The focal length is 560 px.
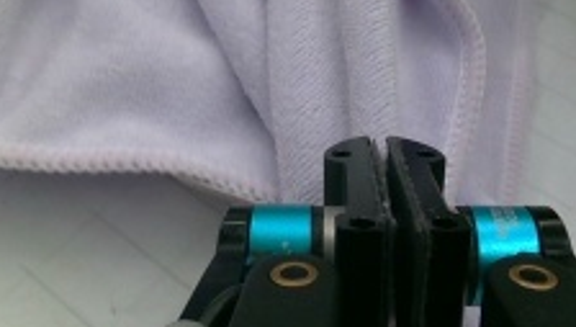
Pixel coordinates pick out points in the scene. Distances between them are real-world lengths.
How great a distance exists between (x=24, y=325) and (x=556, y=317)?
0.108 m

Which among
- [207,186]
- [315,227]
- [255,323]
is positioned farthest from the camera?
[207,186]

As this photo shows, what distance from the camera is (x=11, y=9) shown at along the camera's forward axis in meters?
0.131

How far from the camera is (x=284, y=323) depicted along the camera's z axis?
2.45 inches

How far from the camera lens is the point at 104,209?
14.0cm

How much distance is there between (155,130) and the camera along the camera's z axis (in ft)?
0.416

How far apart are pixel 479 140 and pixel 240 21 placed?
7.5 centimetres

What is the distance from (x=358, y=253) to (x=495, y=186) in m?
0.076

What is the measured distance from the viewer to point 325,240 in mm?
83

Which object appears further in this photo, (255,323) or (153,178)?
(153,178)

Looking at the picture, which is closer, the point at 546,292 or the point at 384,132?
the point at 546,292

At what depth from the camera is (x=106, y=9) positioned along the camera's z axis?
15.5 cm

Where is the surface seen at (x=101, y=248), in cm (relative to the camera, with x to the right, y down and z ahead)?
(-4.4, 2.0, 13.4)

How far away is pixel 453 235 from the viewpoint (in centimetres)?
7.6

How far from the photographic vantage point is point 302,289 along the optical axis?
0.223 feet

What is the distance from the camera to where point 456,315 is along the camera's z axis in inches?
3.08

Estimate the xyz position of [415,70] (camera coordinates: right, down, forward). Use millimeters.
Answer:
(37, -27, 158)

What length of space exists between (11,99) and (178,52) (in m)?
0.043

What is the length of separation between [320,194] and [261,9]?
6.8 centimetres

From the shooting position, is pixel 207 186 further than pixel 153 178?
No

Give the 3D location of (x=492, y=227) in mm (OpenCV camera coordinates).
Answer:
(31, 10, 82)

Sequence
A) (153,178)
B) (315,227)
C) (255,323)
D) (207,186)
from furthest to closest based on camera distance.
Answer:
(153,178) > (207,186) > (315,227) > (255,323)

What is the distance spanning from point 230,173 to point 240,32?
0.048 m
